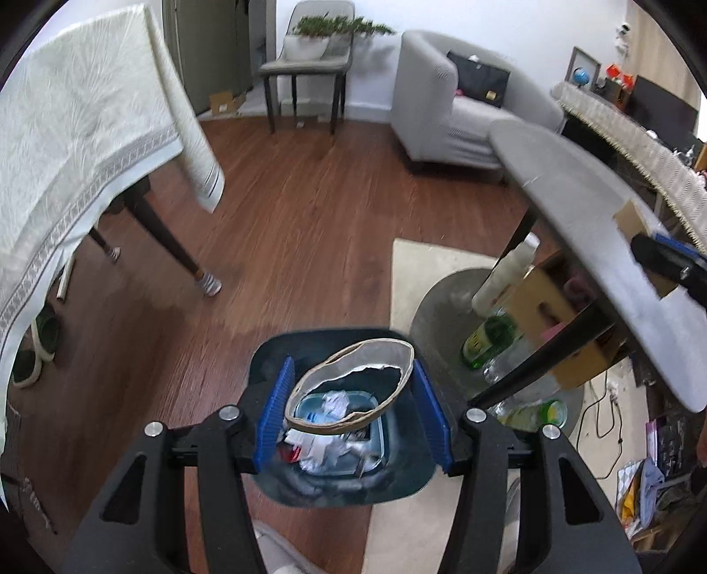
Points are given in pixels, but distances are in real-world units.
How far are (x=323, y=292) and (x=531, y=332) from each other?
53.4 cm

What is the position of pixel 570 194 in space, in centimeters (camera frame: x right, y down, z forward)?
(19.9, -8.9, 17.4)

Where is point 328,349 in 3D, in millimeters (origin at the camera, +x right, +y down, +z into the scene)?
(-33, 85, 400)

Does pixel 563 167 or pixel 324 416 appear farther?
pixel 324 416

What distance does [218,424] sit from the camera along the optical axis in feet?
0.215

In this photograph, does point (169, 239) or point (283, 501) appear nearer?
point (283, 501)

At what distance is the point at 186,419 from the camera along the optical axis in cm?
49.6

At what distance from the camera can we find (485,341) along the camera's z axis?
0.409m

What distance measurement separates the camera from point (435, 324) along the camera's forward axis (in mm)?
533

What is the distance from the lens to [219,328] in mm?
637

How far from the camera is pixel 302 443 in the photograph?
1.467ft

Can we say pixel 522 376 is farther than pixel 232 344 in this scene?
No

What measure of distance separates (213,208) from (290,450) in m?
0.488

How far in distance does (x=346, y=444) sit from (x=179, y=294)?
0.610 m

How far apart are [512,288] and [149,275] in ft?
3.298

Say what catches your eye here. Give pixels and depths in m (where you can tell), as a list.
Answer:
- dark blue trash bin (398, 477)
- pale cloth (80, 133)
- cardboard box (561, 318): 0.232 m
- grey sofa (464, 106): 0.799 m
- plant (309, 58)
- round table (575, 186)

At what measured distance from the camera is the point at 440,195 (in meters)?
1.019

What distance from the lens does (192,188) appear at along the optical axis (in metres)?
0.421
